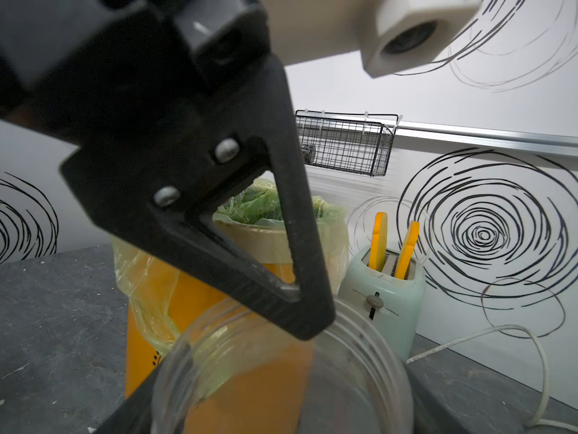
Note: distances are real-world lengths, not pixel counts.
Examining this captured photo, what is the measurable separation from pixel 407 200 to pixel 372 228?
0.341ft

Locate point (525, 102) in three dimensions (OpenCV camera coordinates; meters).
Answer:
(0.443, -0.200, 0.469)

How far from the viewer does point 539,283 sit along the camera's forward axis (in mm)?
489

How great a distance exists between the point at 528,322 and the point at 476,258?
0.141 m

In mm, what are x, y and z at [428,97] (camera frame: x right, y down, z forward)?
(305, -245, 541)

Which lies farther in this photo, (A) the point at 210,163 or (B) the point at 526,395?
(B) the point at 526,395

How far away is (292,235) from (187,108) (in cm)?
4.5

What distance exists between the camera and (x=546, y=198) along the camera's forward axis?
18.57 inches

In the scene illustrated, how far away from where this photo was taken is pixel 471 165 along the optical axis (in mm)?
525

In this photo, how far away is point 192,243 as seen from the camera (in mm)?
73

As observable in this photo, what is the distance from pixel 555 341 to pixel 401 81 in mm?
579

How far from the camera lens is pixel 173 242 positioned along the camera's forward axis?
71mm

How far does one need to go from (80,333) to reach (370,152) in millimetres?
663

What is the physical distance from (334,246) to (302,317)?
127mm

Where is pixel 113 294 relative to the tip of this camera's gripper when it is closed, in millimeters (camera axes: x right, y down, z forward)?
(-352, 97, 383)

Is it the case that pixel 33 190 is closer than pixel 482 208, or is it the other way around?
pixel 482 208

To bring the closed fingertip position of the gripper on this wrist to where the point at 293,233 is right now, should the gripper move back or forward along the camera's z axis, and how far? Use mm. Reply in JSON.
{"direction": "back", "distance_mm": 17}

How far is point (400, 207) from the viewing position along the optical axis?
603 millimetres

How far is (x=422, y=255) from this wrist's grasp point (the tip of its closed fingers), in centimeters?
58.9

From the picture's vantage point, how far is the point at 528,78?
464mm

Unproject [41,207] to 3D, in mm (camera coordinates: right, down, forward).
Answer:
(-618, -21, 581)

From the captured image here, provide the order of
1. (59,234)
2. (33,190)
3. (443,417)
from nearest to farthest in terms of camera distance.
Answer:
(443,417), (33,190), (59,234)

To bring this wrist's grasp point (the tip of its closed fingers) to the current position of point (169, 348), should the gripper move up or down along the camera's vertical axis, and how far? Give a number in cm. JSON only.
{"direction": "down", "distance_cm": 4.0}

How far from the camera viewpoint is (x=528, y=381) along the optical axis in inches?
19.95

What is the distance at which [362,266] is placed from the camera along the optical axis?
0.427 m

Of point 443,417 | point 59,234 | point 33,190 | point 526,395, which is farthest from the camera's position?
point 59,234

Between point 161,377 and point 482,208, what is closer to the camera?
point 161,377
